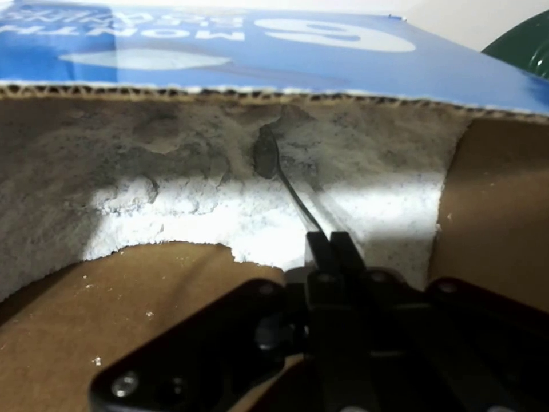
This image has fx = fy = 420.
[request] Which one's further back, the spot at 26,389 or the silver spoon at 266,154?
[reply] the silver spoon at 266,154
[request] Which one's further back, the spot at 60,95 or the soap at 189,197?
[reply] the soap at 189,197
[request] Which one's further back, the spot at 71,48 or the spot at 48,142?
[reply] the spot at 48,142
